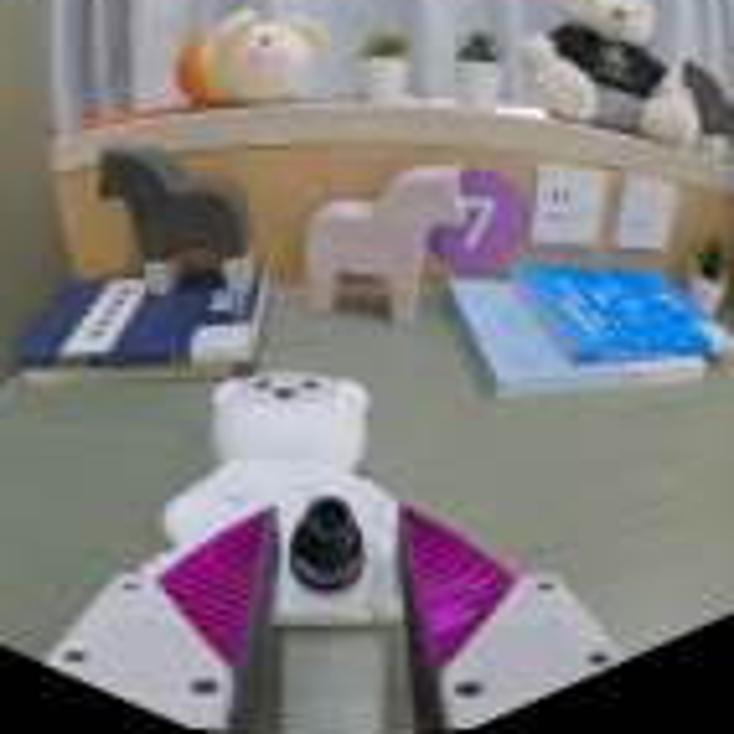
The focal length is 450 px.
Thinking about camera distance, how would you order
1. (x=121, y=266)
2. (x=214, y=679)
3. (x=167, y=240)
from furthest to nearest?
1. (x=121, y=266)
2. (x=167, y=240)
3. (x=214, y=679)

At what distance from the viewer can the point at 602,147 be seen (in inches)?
15.76

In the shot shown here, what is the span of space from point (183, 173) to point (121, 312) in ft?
0.499

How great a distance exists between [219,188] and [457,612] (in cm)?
36.0

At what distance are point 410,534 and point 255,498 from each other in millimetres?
101

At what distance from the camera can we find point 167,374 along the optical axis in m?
0.344

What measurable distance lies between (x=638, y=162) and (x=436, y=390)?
1.189 feet

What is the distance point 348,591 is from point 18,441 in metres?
0.282

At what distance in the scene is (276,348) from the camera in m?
0.390

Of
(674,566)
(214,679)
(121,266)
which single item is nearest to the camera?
(214,679)

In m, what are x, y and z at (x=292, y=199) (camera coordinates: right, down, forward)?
(-0.073, -0.166, 0.421)

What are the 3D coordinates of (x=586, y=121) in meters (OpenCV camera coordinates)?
(0.272, -0.286, 0.437)

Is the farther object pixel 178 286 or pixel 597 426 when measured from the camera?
pixel 178 286

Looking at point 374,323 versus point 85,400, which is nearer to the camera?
point 85,400

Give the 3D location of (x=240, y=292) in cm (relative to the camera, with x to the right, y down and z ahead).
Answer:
(-11.7, -6.9, 40.4)

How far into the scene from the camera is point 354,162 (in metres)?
0.405

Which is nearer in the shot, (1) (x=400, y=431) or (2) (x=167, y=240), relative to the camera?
(1) (x=400, y=431)

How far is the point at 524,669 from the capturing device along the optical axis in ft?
0.230

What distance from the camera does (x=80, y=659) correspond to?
0.202ft

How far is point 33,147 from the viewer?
1.070ft

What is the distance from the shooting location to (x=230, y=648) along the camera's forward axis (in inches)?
3.05

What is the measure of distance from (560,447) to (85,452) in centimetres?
34.0

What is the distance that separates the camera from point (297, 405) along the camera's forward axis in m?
0.236
